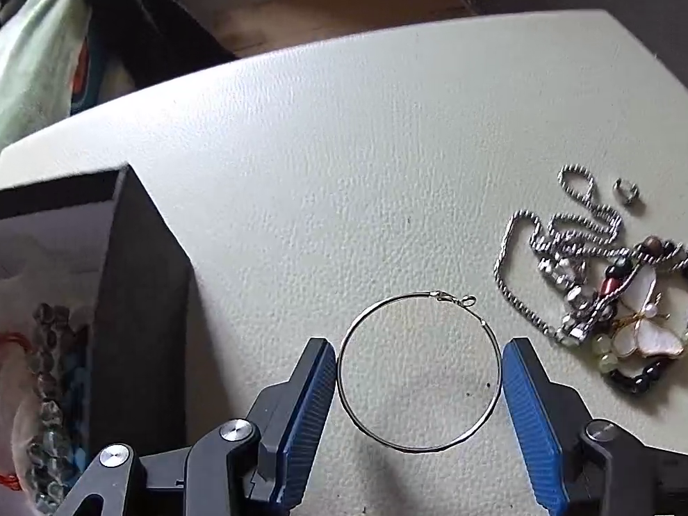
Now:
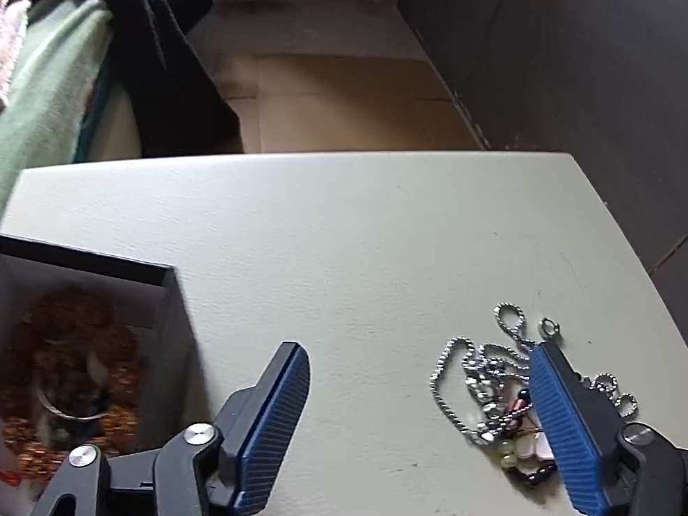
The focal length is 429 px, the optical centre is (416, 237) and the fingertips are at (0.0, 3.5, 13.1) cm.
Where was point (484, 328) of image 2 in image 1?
[549, 199]
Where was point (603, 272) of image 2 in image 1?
[672, 124]
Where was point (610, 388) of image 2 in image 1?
out of view
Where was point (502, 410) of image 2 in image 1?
[590, 296]
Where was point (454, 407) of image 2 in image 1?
[527, 301]
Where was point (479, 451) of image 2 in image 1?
[568, 354]
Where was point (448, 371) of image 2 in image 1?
[513, 257]
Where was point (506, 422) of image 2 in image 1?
[598, 311]
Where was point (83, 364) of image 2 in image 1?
[66, 324]
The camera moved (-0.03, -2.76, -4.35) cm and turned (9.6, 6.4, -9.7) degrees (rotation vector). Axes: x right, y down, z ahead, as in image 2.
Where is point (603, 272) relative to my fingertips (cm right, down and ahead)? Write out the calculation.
Match in image 1: (672, 124)
Lens distortion: too large to triangulate
Depth ~ 27.6 cm
Right of the camera ~ 13.0 cm
Down from the camera ~ 2.4 cm
Offset = (right, down, depth) - fingertips = (13.0, 2.4, 27.6) - (0.0, 3.5, 13.1) = (13.0, -1.1, 14.5) cm
Would closing now pinch that exact spot? no
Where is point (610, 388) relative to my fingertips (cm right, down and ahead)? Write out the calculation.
Match in image 1: out of view, so can't triangulate
Depth ~ 21.6 cm
Right of the camera ~ 11.1 cm
Down from the camera ~ 8.6 cm
Offset = (right, down, depth) - fingertips = (11.1, 8.6, 21.6) - (0.0, 3.5, 13.1) = (11.1, 5.1, 8.5) cm
Would closing now pinch that exact spot? no
